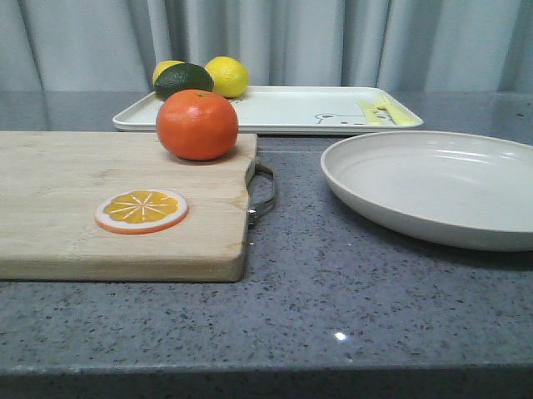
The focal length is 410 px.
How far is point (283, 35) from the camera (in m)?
0.791
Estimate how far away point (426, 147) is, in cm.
39.6
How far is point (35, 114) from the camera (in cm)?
75.7
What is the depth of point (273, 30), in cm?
79.6
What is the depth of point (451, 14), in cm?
76.7
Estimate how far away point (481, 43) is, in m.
0.751
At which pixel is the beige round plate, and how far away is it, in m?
(492, 177), 0.354 m
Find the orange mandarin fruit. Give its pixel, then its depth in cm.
(194, 125), 32.8 cm
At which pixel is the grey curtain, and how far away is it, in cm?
(397, 46), 73.5 cm
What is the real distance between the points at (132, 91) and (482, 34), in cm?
64.9
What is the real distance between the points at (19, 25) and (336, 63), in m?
0.555
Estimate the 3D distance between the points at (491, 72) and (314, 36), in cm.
33.7
